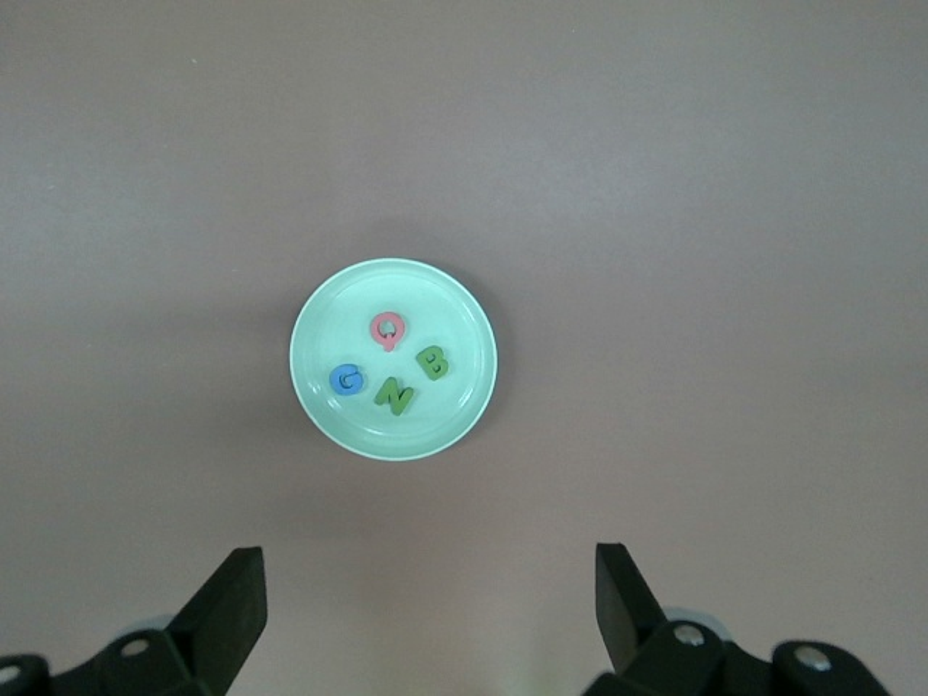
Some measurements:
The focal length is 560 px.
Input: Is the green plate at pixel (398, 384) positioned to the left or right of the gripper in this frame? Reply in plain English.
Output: From the hand's current position, the green plate at pixel (398, 384) is to the left.
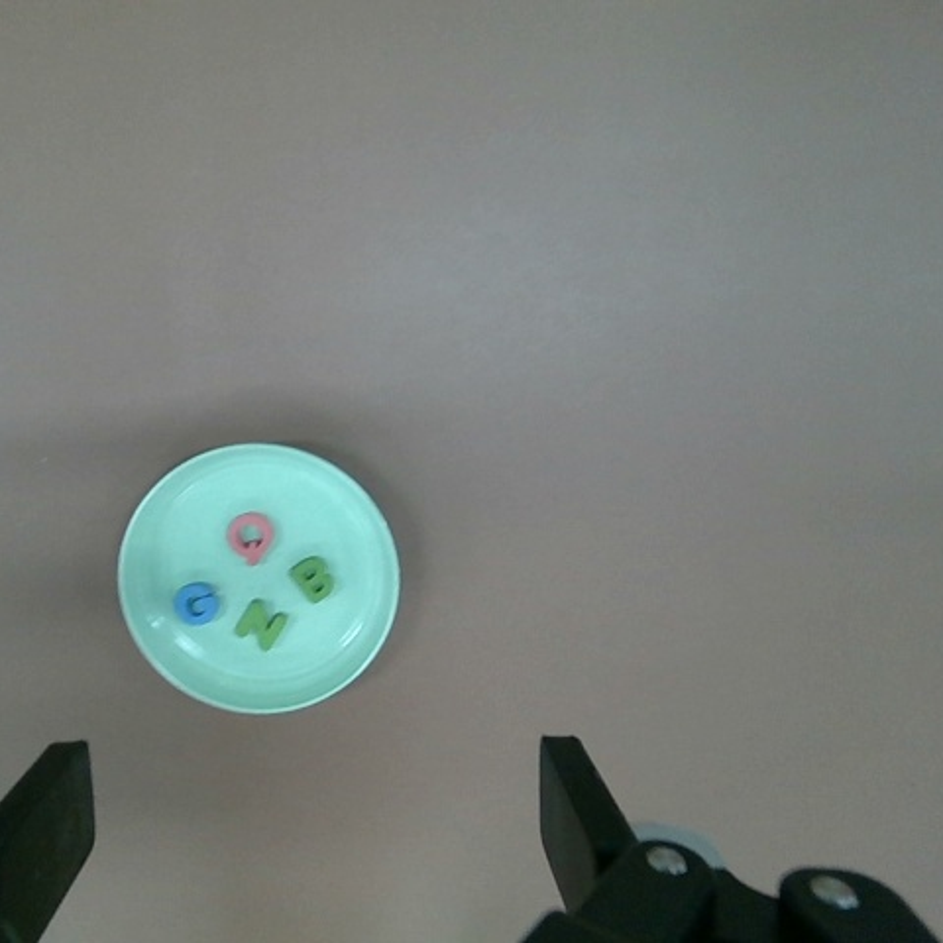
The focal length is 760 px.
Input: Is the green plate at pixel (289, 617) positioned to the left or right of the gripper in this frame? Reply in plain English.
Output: From the hand's current position, the green plate at pixel (289, 617) is to the left.
